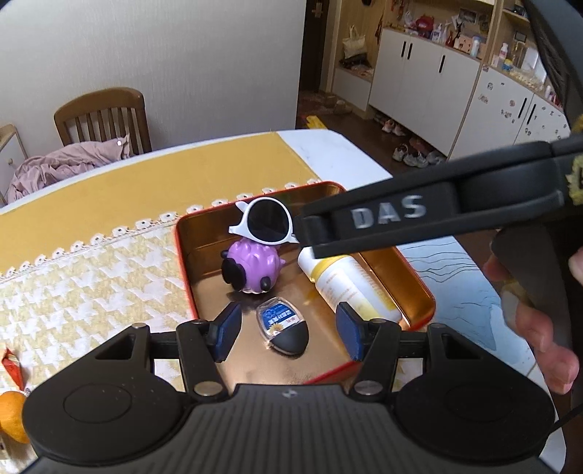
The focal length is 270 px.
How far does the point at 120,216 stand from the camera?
0.33 metres

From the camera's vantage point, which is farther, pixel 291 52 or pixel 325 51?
pixel 325 51

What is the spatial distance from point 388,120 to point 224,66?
1800mm

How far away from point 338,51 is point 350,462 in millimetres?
3191

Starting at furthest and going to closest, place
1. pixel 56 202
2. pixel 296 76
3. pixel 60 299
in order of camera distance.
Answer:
pixel 296 76
pixel 56 202
pixel 60 299

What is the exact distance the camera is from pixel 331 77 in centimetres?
261.4

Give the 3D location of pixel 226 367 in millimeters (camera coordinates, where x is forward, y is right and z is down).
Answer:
(219, -56, 110)

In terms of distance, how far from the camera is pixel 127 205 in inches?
13.43

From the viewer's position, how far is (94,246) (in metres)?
0.29

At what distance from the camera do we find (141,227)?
1.033 ft

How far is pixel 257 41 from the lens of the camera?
0.90m

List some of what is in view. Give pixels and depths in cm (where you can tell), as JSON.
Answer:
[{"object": "small blue-labelled black case", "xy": [286, 328], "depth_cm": 22.3}, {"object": "yellow band", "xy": [329, 261]}, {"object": "purple toy", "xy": [251, 268], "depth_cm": 23.4}, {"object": "red-rimmed metal tin", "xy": [184, 263]}]

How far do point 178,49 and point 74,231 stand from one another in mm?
884

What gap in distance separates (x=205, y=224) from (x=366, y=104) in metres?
2.62

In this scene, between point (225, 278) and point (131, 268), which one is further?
point (131, 268)

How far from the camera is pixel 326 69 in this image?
8.483 ft

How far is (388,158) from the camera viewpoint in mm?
1949

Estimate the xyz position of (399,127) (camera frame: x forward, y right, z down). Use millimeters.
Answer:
(2161, 998, -1049)
